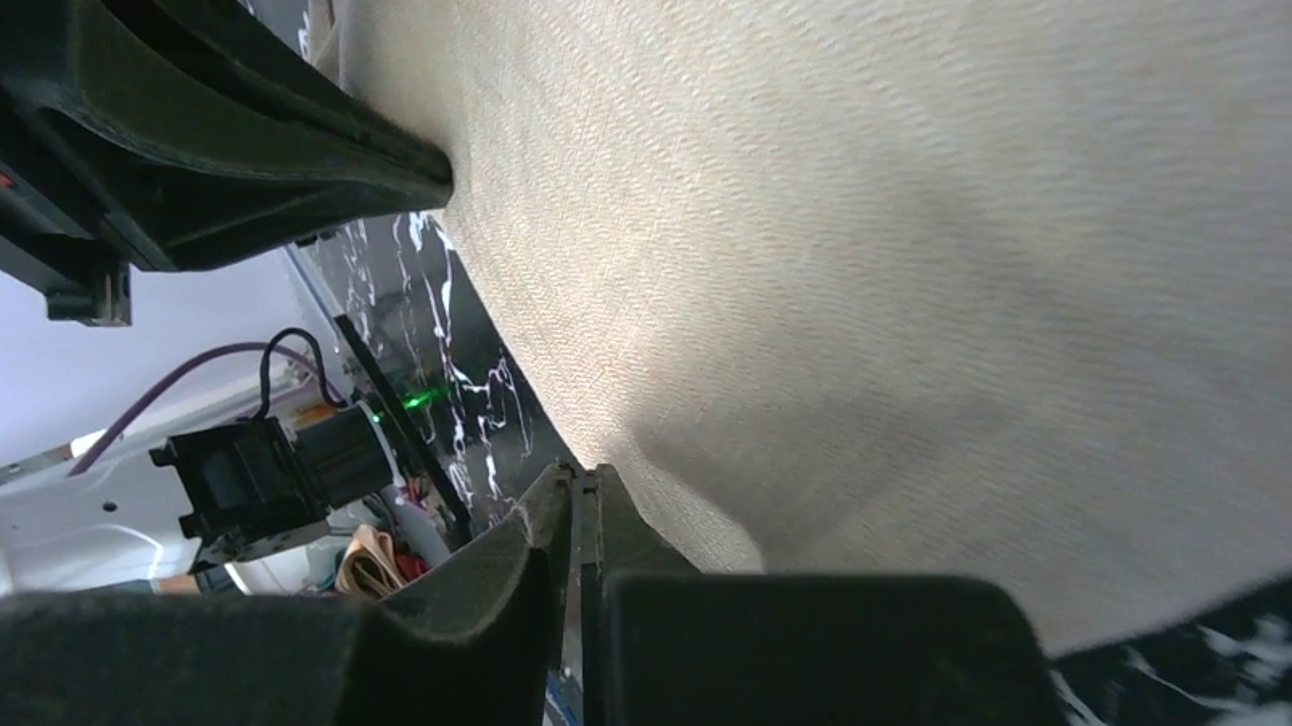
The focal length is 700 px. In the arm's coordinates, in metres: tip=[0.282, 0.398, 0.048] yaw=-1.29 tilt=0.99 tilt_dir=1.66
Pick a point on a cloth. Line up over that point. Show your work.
Cloth: at (872, 240)
Spot straight below the gripper: (671, 428)
Gap right in the picture ≈ 0.037 m
Gap up in the picture ≈ 0.063 m
Picture right, in the arm's axes = (cos(yaw), sin(yaw)) = (cos(-1.29), sin(-1.29)) = (0.277, -0.961)
Picture up, in the arm's axes = (-sin(yaw), cos(yaw)) = (0.961, 0.277)
Move = gap right × picture right + gap up × picture up = 0.037 × (0.277, -0.961) + 0.063 × (0.961, 0.277) = (0.071, -0.018) m
Goal = tip + move = (0.282, 0.398) + (0.071, -0.018) = (0.353, 0.380) m
Distance to move = √(0.071² + (-0.018)²) = 0.073 m
Lined up before moving (within 0.02 m)? 0.073 ≥ 0.02, so no
